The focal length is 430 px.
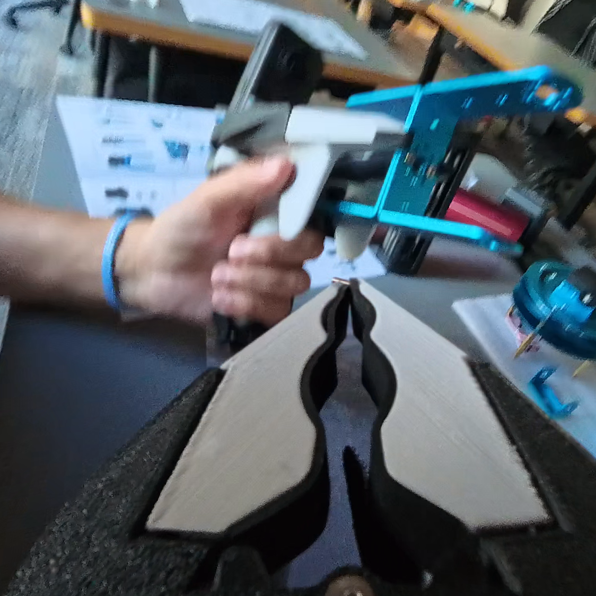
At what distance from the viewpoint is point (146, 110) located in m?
0.656

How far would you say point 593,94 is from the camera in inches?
60.74

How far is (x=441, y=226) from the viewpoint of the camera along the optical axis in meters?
0.177

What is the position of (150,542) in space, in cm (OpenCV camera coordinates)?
(-2.1, 3.6, 6.3)

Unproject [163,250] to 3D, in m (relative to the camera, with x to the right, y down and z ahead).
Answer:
(-0.080, -0.028, 0.286)

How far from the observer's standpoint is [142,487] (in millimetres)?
71

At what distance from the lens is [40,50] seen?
256.4cm

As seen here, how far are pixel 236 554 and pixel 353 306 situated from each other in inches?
3.10

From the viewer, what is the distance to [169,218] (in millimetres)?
279

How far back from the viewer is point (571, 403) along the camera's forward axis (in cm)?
37.0

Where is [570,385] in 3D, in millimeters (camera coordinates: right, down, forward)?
(298, 96, 419)

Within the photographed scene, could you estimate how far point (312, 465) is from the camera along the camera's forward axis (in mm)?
71

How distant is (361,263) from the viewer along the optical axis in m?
0.510
